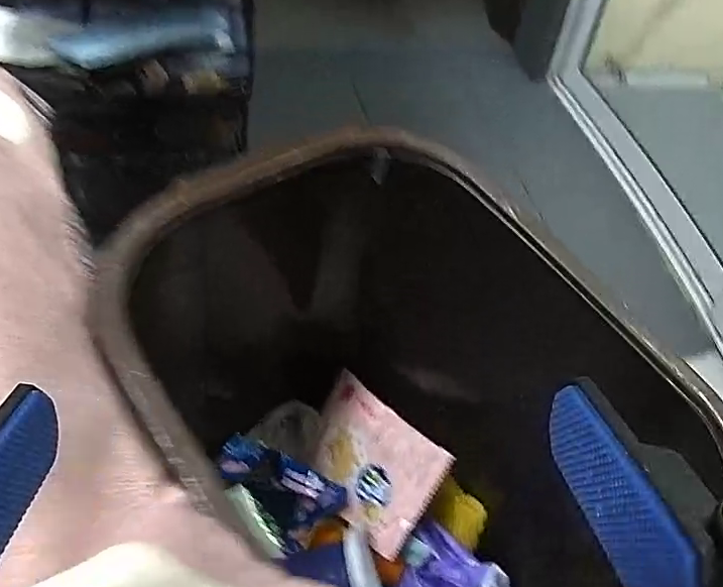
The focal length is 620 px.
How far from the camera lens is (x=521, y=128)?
1.48 meters

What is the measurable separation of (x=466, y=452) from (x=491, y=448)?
0.03 metres

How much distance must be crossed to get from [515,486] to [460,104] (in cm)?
126.7

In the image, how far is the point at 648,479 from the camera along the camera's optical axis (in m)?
0.08

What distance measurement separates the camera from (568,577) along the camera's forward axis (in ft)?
1.19

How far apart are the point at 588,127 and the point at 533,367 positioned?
4.399ft

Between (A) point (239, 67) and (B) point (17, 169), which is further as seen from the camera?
(A) point (239, 67)

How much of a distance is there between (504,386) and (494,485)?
101 mm

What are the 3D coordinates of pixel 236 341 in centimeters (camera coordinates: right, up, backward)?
(-8.0, -3.2, -39.2)

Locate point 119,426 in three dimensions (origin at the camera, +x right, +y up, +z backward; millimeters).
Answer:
(-87, -50, -211)

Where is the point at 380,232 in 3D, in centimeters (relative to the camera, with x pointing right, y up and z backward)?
(1.2, 3.7, -37.4)

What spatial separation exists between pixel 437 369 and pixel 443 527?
136 millimetres

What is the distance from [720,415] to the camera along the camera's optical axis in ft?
0.83

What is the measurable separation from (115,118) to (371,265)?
1.459 feet

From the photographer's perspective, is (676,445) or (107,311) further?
(676,445)

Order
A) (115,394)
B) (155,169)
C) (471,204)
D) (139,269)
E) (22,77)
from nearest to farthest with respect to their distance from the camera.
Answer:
(115,394) → (139,269) → (471,204) → (22,77) → (155,169)

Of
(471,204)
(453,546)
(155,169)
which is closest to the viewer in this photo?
(471,204)

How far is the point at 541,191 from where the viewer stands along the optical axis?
1.33 meters

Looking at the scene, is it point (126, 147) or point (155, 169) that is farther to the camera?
point (155, 169)

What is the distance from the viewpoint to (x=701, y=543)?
0.228ft

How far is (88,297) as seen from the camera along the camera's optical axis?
0.809ft

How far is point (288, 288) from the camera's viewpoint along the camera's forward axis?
1.269 ft

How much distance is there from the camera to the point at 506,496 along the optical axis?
42.4 centimetres
